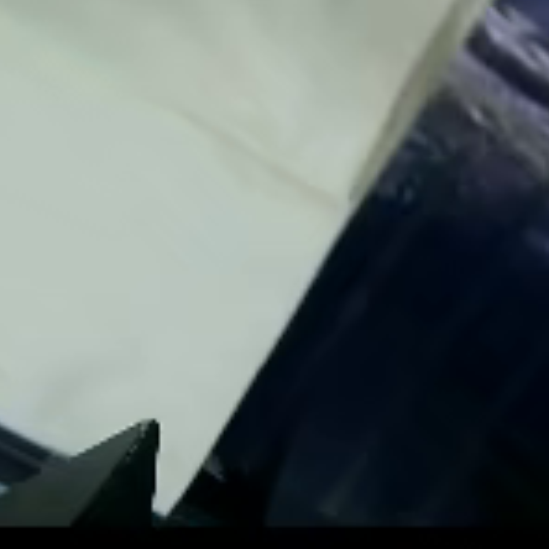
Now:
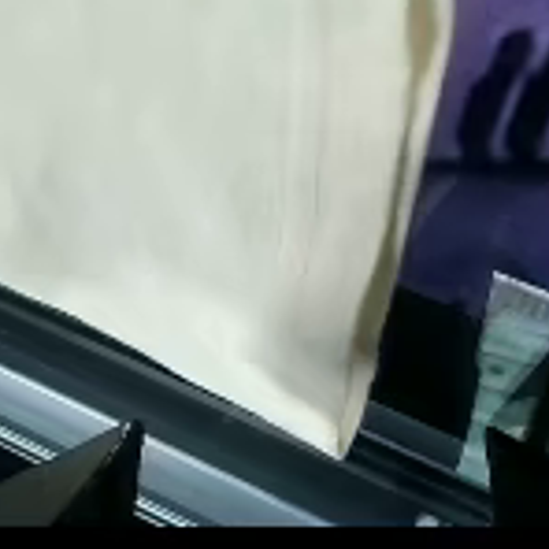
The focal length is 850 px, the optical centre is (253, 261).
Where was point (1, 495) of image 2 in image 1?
on the gripper
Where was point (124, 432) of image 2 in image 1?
on the gripper
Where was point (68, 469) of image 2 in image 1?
on the gripper
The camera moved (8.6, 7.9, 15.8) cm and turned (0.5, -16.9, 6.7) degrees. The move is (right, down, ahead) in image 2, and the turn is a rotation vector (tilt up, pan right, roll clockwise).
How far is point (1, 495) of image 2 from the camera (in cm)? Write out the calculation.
Match in image 1: it moves with the camera, so can't triangulate
Depth ≈ 14.6 cm
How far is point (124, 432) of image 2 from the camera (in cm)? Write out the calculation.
Match in image 1: it moves with the camera, so can't triangulate
Depth ≈ 18.5 cm
